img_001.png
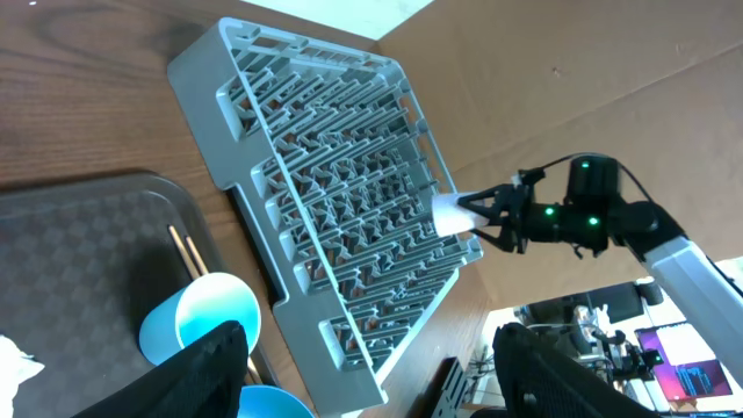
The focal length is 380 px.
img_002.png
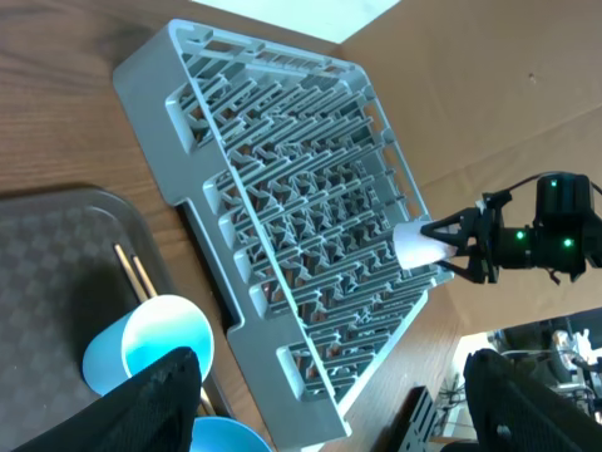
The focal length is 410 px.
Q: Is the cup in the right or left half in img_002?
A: left
